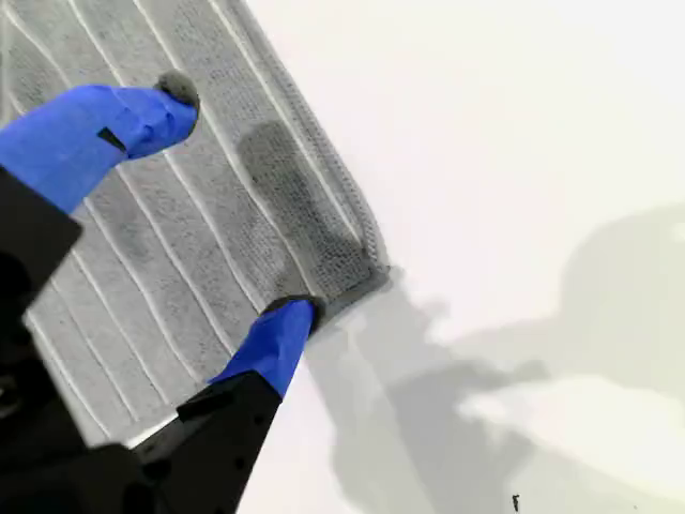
- I'd like the distance from the camera to the surface at (153,32).
- about 18.9 centimetres
- What is the distance between the camera and the surface at (512,459)?
- about 15.8 centimetres
- which is nearer, the surface at (172,208) or the surface at (642,484)
- the surface at (642,484)
- Between the surface at (153,32) and the surface at (661,373), what's the distance?
- about 20.8 centimetres
